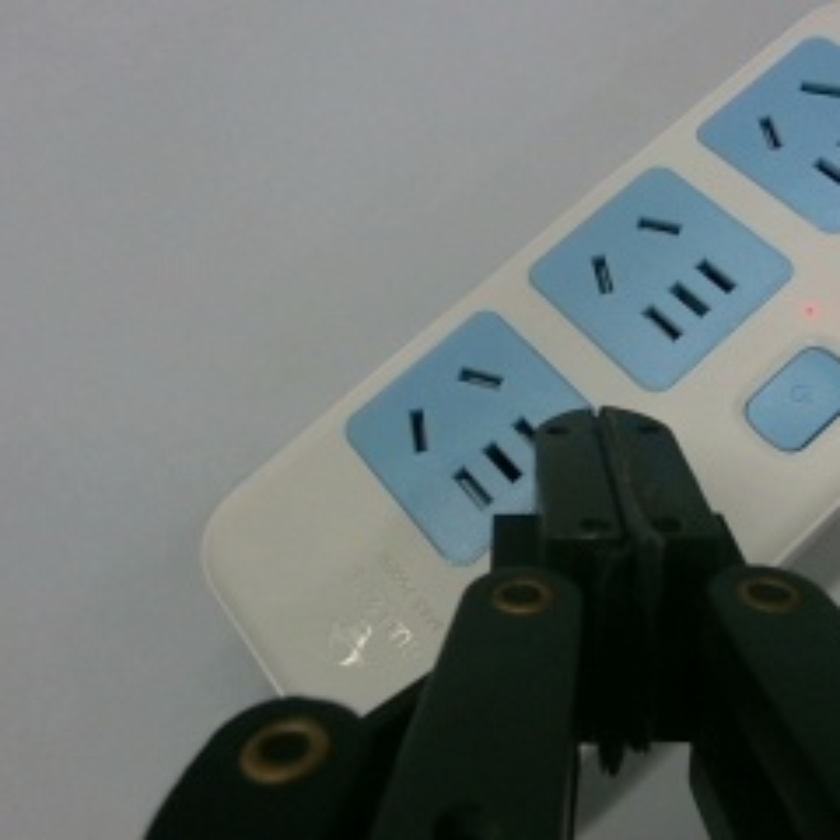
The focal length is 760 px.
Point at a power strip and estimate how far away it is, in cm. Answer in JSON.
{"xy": [785, 285], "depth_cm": 12.9}
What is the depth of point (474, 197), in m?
0.18
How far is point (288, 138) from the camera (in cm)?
20.1
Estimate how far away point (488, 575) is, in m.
0.07
